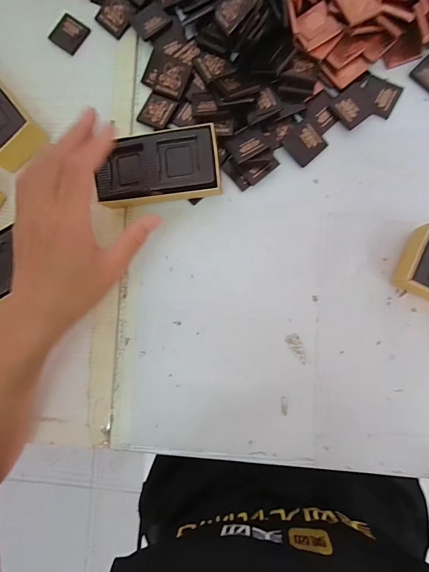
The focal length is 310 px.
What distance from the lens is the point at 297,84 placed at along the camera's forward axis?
0.936ft

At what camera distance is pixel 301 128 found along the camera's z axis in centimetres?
29.5

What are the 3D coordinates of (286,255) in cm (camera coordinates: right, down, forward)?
(6.7, -2.9, 29.0)

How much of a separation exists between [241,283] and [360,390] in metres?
0.146

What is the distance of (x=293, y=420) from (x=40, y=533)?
3.560ft

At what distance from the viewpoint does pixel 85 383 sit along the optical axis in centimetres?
30.0

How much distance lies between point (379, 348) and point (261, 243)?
5.66 inches

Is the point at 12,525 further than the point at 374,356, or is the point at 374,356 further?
the point at 12,525

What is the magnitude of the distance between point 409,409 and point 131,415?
253mm

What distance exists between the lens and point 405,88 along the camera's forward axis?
295 mm

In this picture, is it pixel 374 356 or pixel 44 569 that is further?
pixel 44 569

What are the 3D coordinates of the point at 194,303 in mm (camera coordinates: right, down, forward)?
(-19, 17, 297)

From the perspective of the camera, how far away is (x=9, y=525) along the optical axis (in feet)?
2.915

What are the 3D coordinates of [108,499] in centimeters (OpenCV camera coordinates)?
(-36.3, 73.3, 105.9)

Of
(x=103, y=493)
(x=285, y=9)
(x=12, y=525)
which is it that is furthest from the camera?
(x=103, y=493)

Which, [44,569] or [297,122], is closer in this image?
[297,122]

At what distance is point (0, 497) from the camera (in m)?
0.870

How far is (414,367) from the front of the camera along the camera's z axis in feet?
0.908

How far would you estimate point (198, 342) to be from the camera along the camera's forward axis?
294mm

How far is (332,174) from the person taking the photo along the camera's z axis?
296 millimetres

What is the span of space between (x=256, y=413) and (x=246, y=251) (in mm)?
151

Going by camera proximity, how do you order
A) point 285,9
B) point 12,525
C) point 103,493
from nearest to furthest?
point 285,9
point 12,525
point 103,493

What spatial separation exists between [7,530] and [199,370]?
3.393 ft
